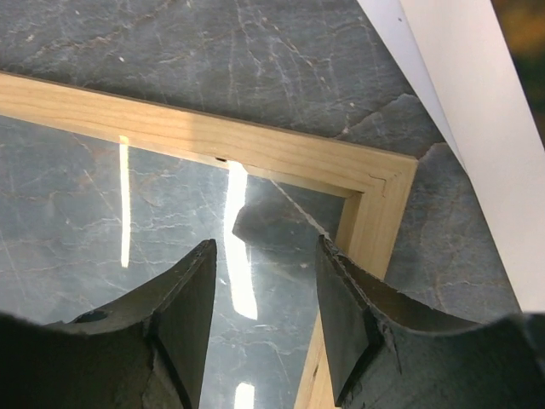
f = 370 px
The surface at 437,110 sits 0.133 metres from the camera.
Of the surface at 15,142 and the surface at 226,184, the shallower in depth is the surface at 226,184.
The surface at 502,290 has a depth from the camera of 0.143 metres.
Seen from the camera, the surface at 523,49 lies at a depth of 0.122 metres.
